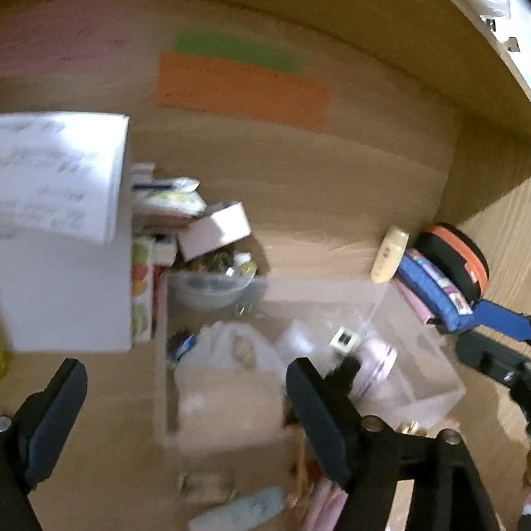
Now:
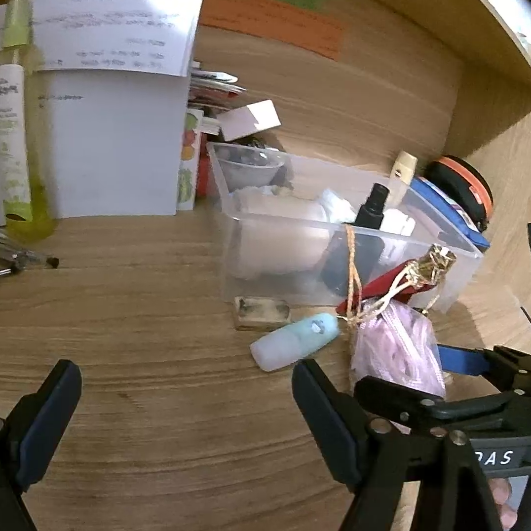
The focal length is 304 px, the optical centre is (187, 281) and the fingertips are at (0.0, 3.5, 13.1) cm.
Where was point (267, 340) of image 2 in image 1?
[204, 519]
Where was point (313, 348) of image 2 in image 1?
[253, 526]
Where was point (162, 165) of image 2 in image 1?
[110, 306]
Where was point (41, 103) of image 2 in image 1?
out of view
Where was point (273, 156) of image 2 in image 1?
[238, 280]
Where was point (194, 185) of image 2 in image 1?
[149, 316]
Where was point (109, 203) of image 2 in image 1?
[62, 337]
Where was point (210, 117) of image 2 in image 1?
[165, 242]
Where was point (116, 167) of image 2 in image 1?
[61, 308]
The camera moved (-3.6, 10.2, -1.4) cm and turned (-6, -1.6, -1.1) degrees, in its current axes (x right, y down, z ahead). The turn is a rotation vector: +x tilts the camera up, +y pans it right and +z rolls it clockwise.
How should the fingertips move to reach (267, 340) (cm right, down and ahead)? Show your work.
Same point in image 1: (204, 519)
Lens distortion: too large to triangulate
Depth ≈ 17.4 cm
Right of the camera ≈ 4.7 cm
Down from the camera ≈ 3.5 cm
Offset = (right, down, depth) - fingertips = (4.7, 3.5, 17.4) - (0.0, 3.5, 13.1) = (4.7, 0.0, 4.3) cm
Between the fingers? no
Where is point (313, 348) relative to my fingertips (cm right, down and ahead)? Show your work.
Same point in image 1: (253, 526)
Lens distortion: too large to triangulate
Depth ≈ 17.8 cm
Right of the camera ≈ 8.0 cm
Down from the camera ≈ 4.3 cm
Offset = (right, down, depth) - fingertips = (8.0, 4.3, 17.8) - (0.0, 3.5, 13.1) = (8.0, 0.8, 4.7) cm
Between the fingers? no
